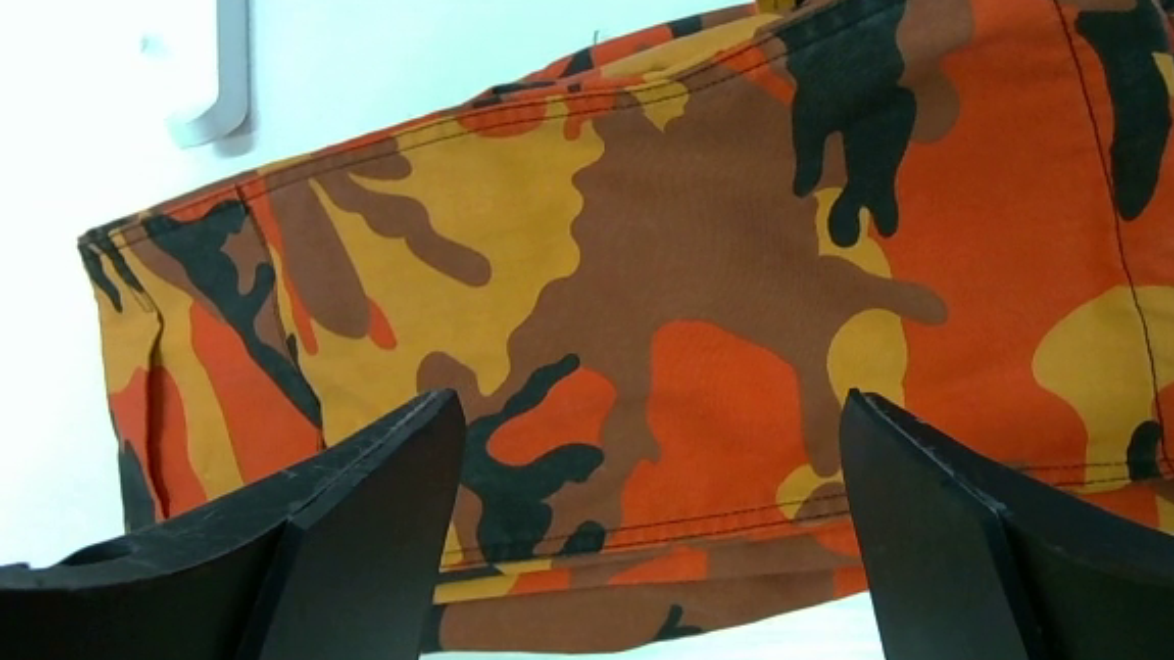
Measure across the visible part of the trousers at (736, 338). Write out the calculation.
Actual size ~ 23.0 cm
Edge pixels: (677, 21), (788, 609)
Size in the image = sqrt((788 - 677)**2 + (609 - 21)**2) = 598 px
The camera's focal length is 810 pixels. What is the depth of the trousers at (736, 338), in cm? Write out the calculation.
Distance from the camera = focal length * actual size / size in the image = 810 * 23.0 / 598 = 31.2 cm
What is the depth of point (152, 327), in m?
0.41
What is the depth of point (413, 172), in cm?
33.0
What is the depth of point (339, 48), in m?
0.40
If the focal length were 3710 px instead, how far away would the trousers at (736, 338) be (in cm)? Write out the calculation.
Distance from the camera = focal length * actual size / size in the image = 3710 * 23.0 / 598 = 142.7 cm
